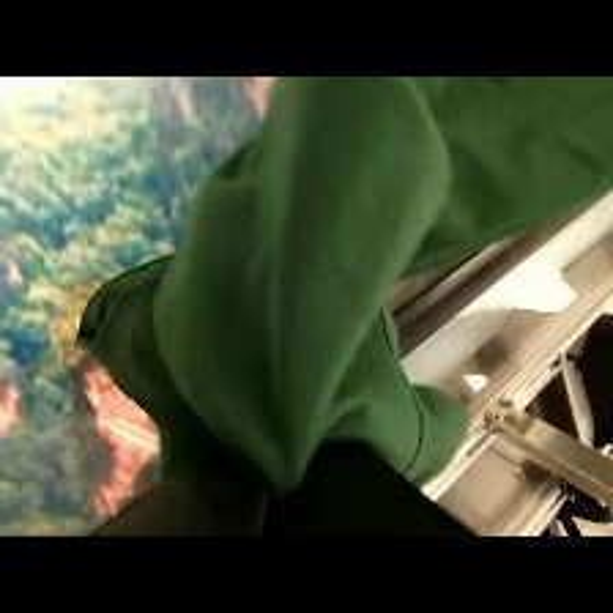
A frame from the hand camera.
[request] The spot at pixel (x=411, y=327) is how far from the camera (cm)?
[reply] 54.9 cm.
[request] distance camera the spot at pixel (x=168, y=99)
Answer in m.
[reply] 0.394 m.
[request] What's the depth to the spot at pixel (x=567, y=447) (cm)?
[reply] 50.3 cm.
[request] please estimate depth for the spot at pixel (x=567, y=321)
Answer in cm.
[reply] 66.6 cm.
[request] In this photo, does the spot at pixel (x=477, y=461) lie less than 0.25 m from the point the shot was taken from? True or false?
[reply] False.
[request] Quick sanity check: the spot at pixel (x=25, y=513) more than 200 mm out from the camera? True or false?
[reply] True.
